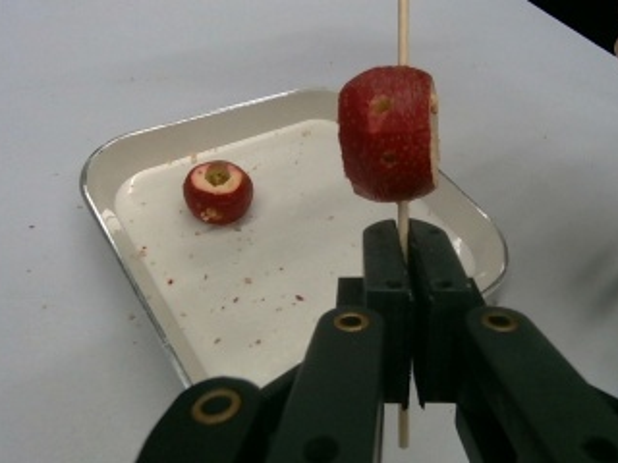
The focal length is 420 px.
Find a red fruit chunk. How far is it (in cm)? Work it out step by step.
Position in the image: (219, 190)
Edge pixels: (184, 192), (252, 192)
Apparent size = 252 − 184 = 68 px
Actual size ≈ 2.8 cm
Distance = focal length × actual size ÷ apparent size = 420 × 2.8 ÷ 68 = 17.3 cm
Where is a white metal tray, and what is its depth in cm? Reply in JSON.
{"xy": [236, 284], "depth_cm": 17.3}
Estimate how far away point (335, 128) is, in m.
0.249
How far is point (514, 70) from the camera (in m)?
0.351
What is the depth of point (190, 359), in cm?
14.7
